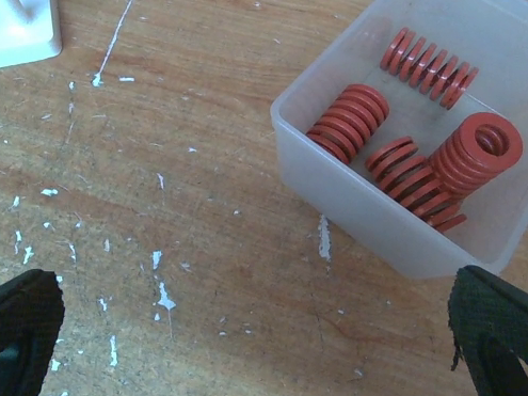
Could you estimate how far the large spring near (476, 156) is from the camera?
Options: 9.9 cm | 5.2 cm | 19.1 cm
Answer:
19.1 cm
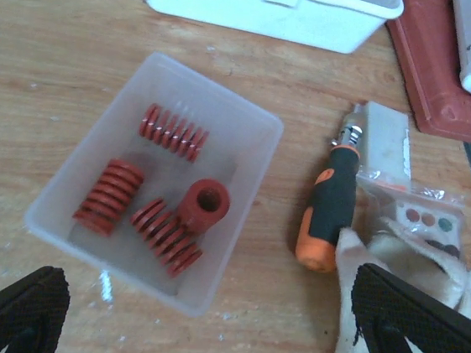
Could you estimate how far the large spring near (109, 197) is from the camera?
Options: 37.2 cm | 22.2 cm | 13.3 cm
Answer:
22.2 cm
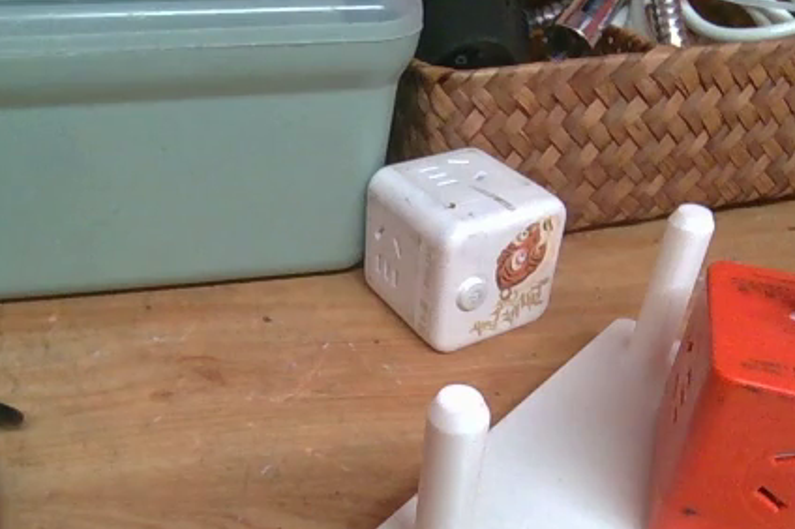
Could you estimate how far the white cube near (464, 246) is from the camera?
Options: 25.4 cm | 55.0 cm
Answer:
25.4 cm
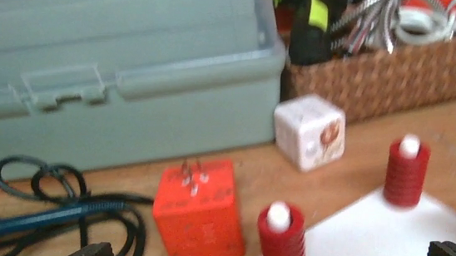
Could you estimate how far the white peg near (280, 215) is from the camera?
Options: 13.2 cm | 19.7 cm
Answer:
19.7 cm
